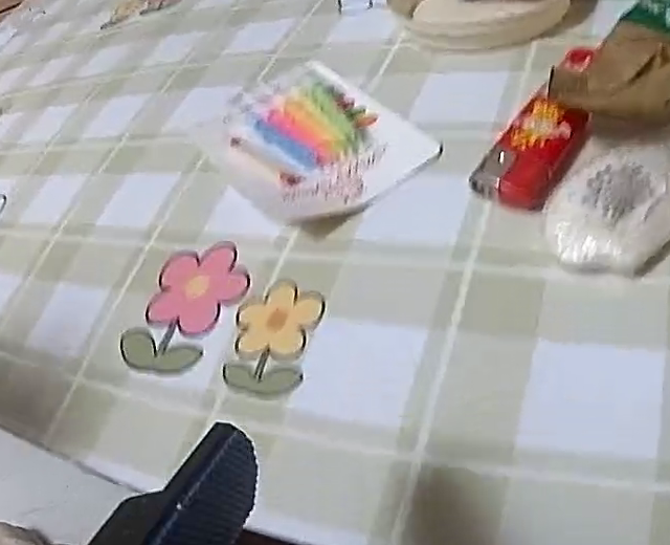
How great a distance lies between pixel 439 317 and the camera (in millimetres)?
184

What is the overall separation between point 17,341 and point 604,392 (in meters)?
0.226

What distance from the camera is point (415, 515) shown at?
15.0cm

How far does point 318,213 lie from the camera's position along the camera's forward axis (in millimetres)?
225

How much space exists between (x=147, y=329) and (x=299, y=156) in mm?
88

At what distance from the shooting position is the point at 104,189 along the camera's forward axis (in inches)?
11.59

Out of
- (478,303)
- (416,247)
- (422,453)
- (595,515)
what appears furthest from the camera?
(416,247)

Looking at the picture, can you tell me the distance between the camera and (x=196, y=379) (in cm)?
20.2

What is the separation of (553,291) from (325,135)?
120 mm

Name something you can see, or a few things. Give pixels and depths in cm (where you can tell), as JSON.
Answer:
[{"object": "red packet", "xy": [532, 149], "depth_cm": 20.1}, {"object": "white plate", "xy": [485, 7]}, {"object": "checked tablecloth", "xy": [621, 376], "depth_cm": 15.3}, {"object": "clear plastic bag", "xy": [616, 206]}]

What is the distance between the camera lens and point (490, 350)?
172 millimetres

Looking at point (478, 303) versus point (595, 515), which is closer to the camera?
point (595, 515)

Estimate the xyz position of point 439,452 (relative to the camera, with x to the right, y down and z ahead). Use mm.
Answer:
(25, 46, 159)

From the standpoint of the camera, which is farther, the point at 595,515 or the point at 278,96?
the point at 278,96

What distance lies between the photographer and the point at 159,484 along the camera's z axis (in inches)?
7.16

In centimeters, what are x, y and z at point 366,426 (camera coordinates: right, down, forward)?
(0.8, 4.1, 17.1)

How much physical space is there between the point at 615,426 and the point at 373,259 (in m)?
0.093

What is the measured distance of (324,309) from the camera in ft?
0.660
